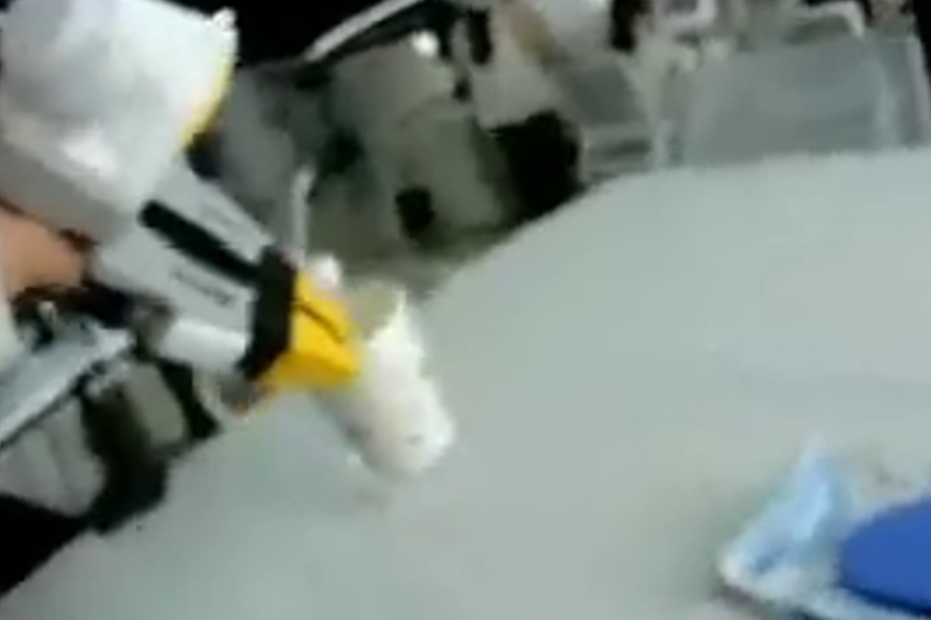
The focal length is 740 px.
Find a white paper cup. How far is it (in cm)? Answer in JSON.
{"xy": [390, 415], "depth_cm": 34.2}
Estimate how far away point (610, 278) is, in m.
0.788
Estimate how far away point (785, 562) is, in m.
0.328
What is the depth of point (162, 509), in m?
0.663
